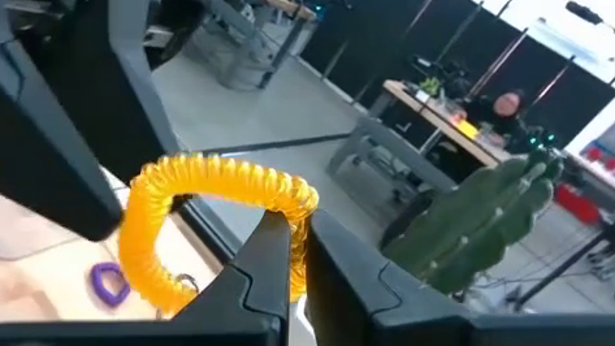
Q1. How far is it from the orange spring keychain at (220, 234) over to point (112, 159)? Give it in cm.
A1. Approx. 49.9 cm

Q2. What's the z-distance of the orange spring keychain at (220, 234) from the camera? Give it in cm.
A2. Approx. 61.7 cm

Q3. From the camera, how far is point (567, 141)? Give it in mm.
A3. Approx. 4287 mm

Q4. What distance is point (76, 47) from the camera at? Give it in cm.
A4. Approx. 13.2 cm

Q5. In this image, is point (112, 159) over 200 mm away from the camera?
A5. No

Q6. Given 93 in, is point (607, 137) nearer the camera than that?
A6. No

